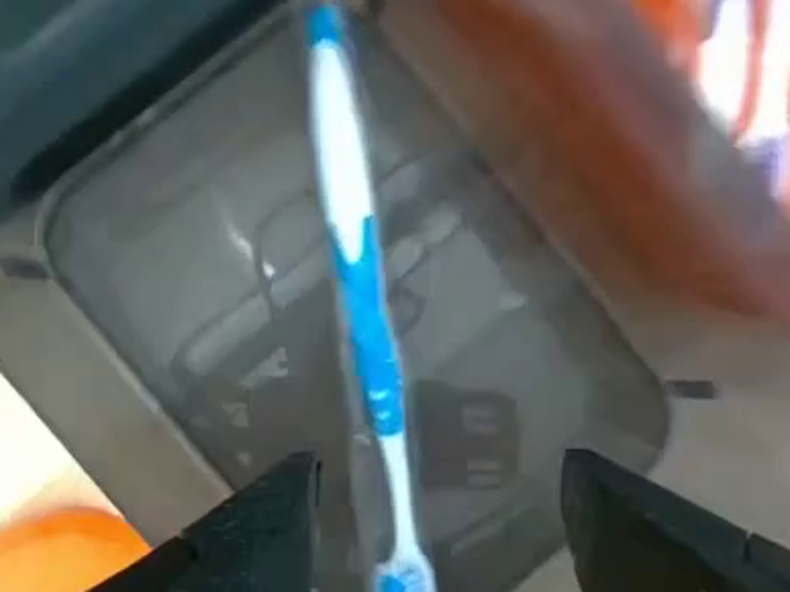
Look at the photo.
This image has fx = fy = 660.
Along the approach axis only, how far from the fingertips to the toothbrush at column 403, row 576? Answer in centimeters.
Around 5.6 centimeters.
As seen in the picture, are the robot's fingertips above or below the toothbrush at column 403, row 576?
Above.
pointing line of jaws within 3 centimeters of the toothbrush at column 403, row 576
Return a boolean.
False
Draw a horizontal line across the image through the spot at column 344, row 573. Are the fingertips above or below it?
Above.
